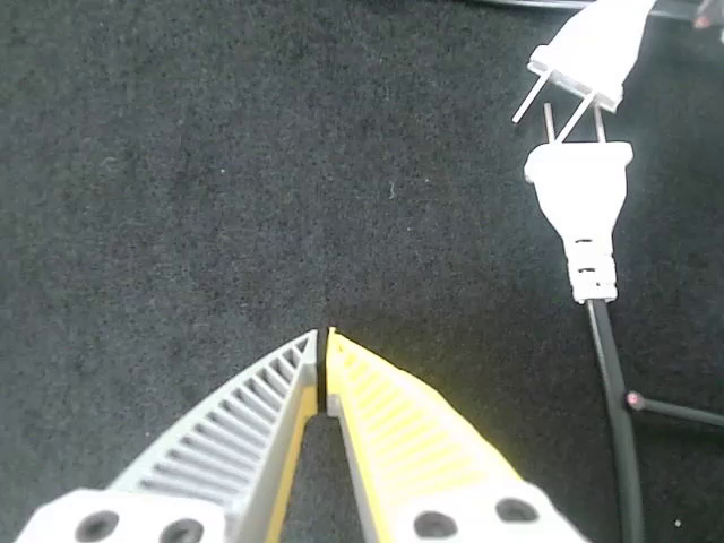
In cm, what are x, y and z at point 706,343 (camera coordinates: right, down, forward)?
(9.1, 2.0, 13.2)

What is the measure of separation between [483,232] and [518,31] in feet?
0.186

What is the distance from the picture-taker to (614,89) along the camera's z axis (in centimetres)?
12.5

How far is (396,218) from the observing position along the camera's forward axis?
139 mm

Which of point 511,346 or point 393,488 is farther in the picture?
point 511,346

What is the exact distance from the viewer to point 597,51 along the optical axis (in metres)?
0.124

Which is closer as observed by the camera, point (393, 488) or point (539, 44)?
point (393, 488)

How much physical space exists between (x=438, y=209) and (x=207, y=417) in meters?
0.079

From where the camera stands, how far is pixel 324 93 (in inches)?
5.63

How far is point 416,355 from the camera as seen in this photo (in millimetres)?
135

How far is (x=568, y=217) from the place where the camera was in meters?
0.123

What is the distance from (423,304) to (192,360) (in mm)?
63

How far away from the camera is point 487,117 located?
0.140 metres

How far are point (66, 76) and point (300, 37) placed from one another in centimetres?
6.8

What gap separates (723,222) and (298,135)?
0.377 feet

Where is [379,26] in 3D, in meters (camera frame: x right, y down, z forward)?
(0.008, -0.066, 0.144)

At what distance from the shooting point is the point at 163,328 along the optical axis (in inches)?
5.47

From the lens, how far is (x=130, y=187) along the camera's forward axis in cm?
14.3

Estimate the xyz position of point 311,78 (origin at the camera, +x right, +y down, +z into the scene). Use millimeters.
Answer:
(-11, -52, 144)

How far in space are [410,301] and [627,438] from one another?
0.210 ft
